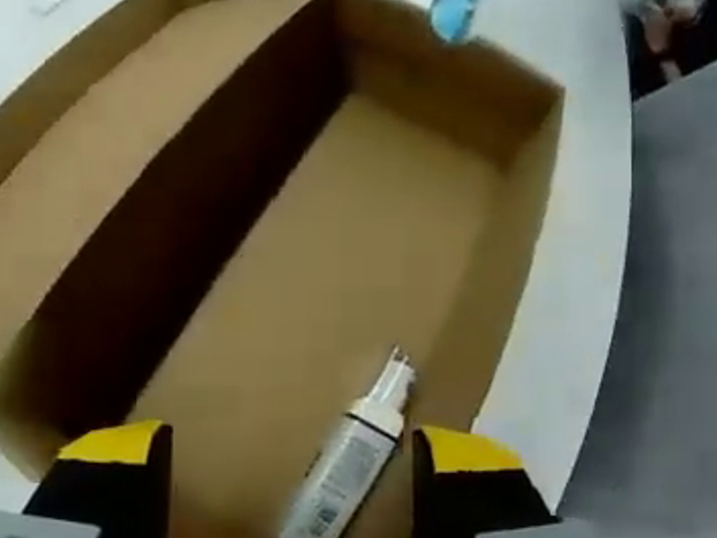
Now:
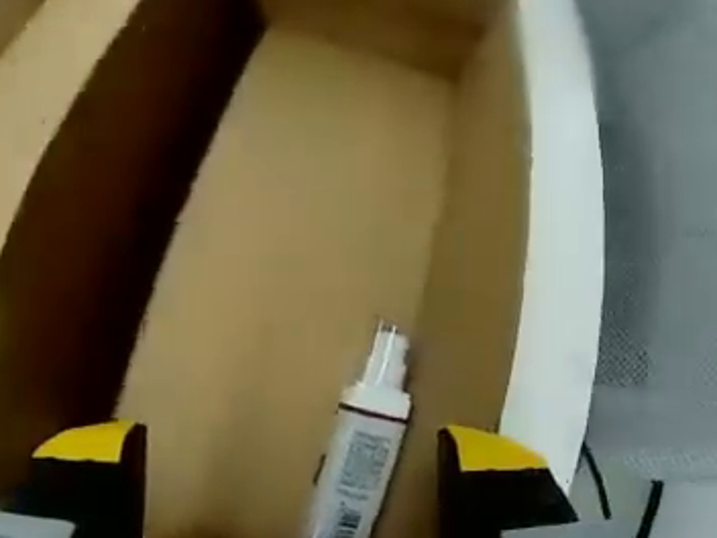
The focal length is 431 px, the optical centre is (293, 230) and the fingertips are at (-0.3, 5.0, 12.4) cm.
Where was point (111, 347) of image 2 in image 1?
[157, 334]
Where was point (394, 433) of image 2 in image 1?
[384, 446]
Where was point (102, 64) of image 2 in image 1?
[217, 95]
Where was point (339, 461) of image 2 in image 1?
[331, 459]
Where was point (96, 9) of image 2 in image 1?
[212, 48]
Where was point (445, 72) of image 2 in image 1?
[495, 160]
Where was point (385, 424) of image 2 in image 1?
[379, 438]
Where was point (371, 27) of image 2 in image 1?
[440, 109]
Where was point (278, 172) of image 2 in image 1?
[335, 218]
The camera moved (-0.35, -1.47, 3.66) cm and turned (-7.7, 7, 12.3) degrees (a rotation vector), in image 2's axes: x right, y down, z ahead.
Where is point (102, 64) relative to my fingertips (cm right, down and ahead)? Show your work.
Same point in image 1: (217, 95)
Lens distortion: too large to triangulate
Depth ≈ 13.3 cm
Right of the camera ≈ -6.7 cm
Down from the camera ≈ -5.9 cm
From the fingertips = (right, down, depth) - fingertips = (-6.7, -5.9, 13.3) - (-0.3, 5.0, 12.4) = (-6.4, -10.9, 0.9) cm
Would the fingertips close on that exact spot? no
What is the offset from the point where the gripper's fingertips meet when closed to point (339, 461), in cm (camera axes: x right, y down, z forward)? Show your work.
Same point in image 1: (331, 459)
Lens distortion: large, but it mostly cancels out here
With the camera's turn undone = (331, 459) rotated by (7.7, -7, -12.3) degrees = (317, 381)
Shift in y = 381 - 461 = -80 px
Pixels from centre = 381 - 230 = 151 px
Depth = (focal length * move down - pixels from centre * move ahead) / shift = (431 * (-1.47) - 151 * 3.66) / (-80) = (-633.57 - 552.66) / (-80) = -1186.23 / (-80) = 14.8 cm
Right of the camera ≈ 1.8 cm
Down from the camera ≈ 8.8 cm
From the fingertips = (right, down, depth) - fingertips = (1.8, 8.8, 14.8) - (-0.3, 5.0, 12.4) = (2.1, 3.8, 2.4) cm
Would the fingertips close on that exact spot? no
